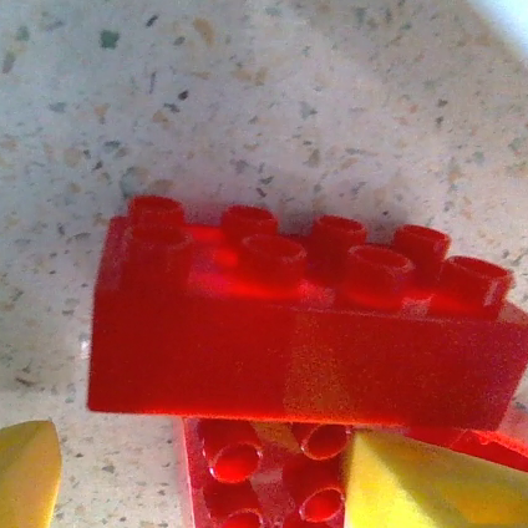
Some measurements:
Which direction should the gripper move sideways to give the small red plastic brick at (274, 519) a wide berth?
Left
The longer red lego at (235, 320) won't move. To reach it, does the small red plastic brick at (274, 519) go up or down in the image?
Up
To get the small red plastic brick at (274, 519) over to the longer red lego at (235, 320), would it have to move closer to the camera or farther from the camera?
Closer
